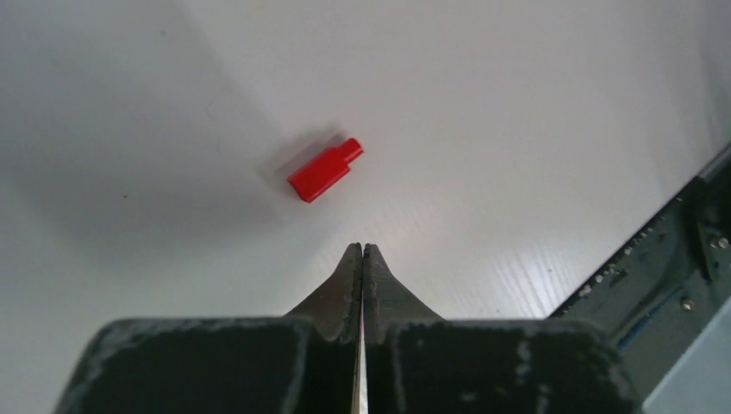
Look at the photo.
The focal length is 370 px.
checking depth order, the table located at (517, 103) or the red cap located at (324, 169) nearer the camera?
The red cap.

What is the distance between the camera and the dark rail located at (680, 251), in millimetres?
283 millimetres.

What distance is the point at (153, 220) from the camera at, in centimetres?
14.0 centimetres.

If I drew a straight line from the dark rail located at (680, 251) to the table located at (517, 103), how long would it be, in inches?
7.8 inches.

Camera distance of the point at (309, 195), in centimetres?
15.5 centimetres.

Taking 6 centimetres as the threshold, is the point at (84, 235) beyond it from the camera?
Yes.

